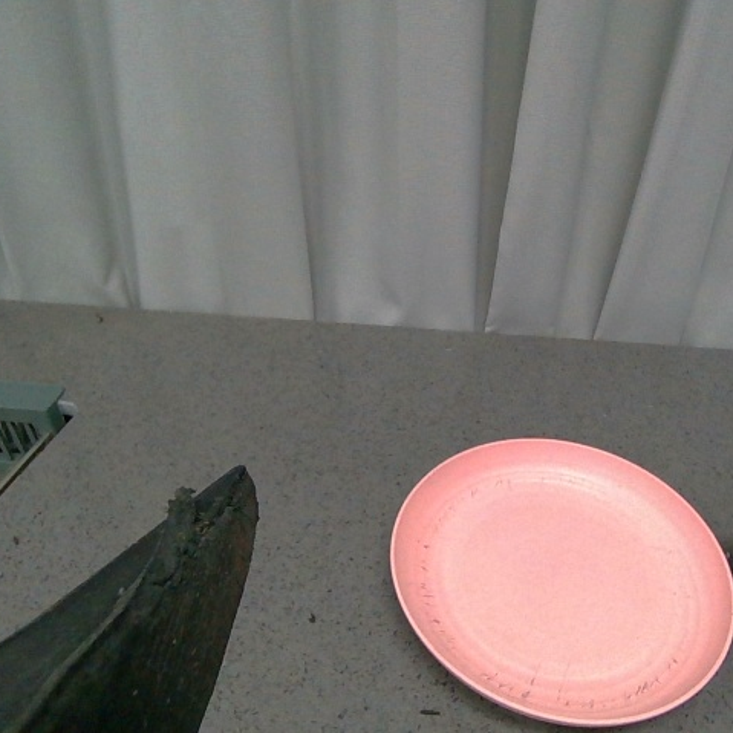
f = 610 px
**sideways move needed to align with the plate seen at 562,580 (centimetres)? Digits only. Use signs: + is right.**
+7.1

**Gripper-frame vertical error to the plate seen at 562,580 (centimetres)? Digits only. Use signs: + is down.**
+26.3

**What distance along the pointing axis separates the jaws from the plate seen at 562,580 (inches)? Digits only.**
8.3

